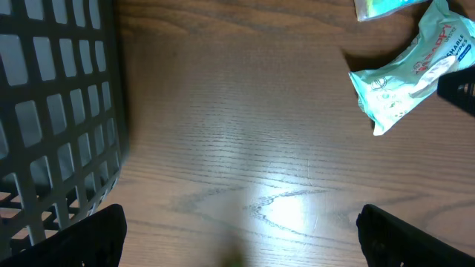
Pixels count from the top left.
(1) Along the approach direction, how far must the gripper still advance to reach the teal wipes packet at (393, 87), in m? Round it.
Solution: 0.14
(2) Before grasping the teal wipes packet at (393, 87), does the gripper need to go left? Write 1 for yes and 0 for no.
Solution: 0
